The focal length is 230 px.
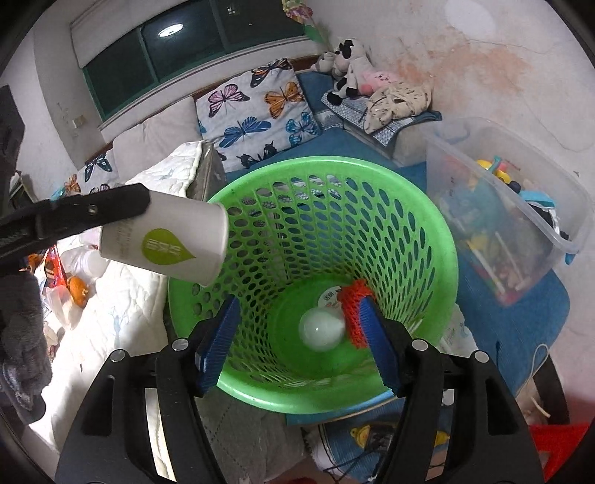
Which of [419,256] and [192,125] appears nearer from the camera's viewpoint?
[419,256]

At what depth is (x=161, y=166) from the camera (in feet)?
1.574

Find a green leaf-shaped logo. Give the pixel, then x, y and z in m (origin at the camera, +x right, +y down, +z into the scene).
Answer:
[167,242], at (-0.083, 0.001, 0.129)

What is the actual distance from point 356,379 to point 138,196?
172 mm

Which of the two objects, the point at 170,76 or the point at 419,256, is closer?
the point at 419,256

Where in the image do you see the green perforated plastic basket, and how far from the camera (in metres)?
(442, 238), 0.170 metres

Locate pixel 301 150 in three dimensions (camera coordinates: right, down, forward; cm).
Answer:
(0.9, -42.9, 104.7)

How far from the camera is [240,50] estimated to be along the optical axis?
4.413 feet

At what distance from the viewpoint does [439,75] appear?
1.782 ft

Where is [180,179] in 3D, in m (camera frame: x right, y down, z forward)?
(-0.220, -0.113, 0.377)

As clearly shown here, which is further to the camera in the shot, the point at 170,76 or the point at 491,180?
the point at 170,76

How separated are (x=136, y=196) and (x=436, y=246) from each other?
0.229 meters

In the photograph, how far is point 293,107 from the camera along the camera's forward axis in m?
1.018

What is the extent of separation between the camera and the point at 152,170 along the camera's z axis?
486 mm

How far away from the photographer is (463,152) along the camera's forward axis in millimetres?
489

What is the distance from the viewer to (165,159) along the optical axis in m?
0.508

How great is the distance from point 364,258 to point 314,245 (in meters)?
0.084

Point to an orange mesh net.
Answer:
(351, 301)

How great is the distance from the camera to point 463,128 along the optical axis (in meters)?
0.465

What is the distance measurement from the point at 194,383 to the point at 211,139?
116.6cm
